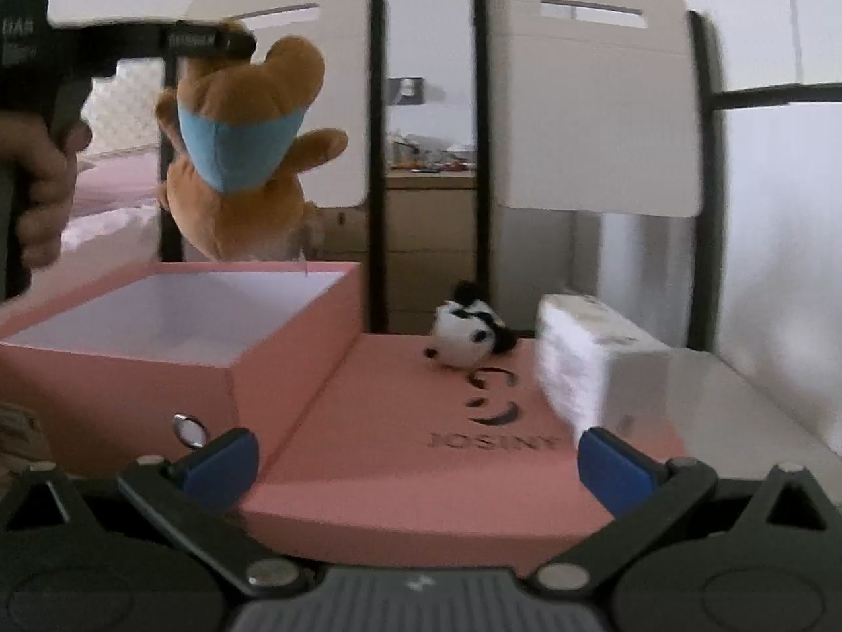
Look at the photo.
Q1. Suppose two copies of the white tissue pack slid sideways at the same speed in opposite directions. Which way, left or right, is the one that exits the photo first going?
A: left B: right
A1. B

Q2. Suppose you tipped the photo onto its side so its top edge faced right. Which of the pink box lid or the white tissue pack would sit nearer the left edge?
A: the pink box lid B: the white tissue pack
A2. A

Q3. With pixel x growing to the right, is the x of the pink box lid minus the x of the white tissue pack positive or negative?
A: negative B: positive
A3. A

Q4. If objects in the photo were listed from top to bottom, which of the white tissue pack or the pink box lid would come earlier?
A: the pink box lid B: the white tissue pack
A4. B

